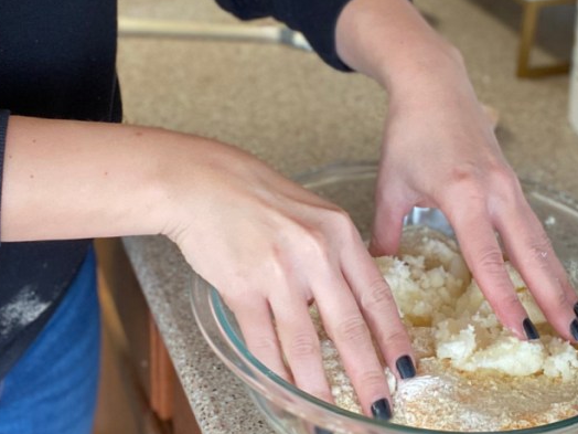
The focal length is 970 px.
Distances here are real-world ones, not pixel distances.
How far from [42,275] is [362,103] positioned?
17.4 inches

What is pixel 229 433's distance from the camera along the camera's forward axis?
61 cm

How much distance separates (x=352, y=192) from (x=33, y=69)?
0.26 metres

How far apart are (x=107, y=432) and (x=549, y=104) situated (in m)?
0.65

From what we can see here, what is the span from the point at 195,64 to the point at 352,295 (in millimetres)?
638

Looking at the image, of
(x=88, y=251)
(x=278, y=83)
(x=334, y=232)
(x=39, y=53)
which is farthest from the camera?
(x=278, y=83)

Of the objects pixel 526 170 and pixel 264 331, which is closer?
pixel 264 331

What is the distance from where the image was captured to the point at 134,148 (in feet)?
1.70

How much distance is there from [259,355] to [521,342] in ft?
0.50

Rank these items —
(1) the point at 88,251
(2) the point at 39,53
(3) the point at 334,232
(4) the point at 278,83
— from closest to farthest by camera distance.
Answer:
(3) the point at 334,232 < (2) the point at 39,53 < (1) the point at 88,251 < (4) the point at 278,83

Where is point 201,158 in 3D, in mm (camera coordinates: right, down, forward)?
(-47, -32, 525)

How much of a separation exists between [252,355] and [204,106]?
508 mm

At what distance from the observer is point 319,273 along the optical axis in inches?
19.9

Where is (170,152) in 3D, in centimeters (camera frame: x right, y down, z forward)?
(-6, -3, 52)

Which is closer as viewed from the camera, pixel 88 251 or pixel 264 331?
pixel 264 331

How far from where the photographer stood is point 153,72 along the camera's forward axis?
3.53 ft

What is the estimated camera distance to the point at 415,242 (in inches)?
26.2

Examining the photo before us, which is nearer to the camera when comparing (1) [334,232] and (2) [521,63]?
(1) [334,232]

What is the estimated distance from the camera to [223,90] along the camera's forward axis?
3.42 ft

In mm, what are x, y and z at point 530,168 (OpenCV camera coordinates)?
(232, -47, 918)

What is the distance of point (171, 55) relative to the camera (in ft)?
3.68

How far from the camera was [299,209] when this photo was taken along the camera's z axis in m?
0.52

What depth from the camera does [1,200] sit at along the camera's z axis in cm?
50
